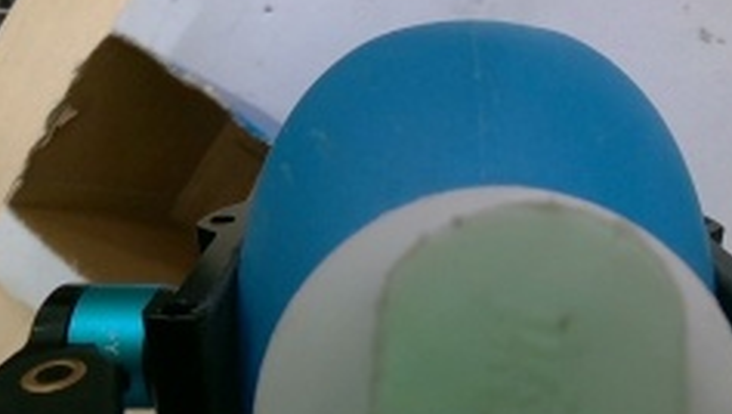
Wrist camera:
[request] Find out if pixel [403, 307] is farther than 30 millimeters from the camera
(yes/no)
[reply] yes
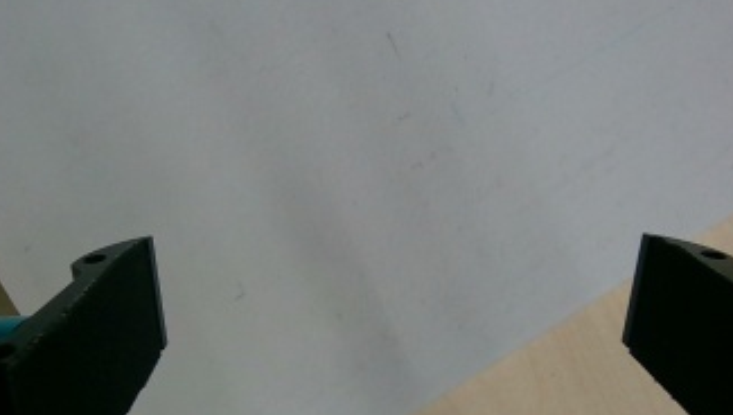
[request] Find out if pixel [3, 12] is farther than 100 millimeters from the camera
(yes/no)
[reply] yes
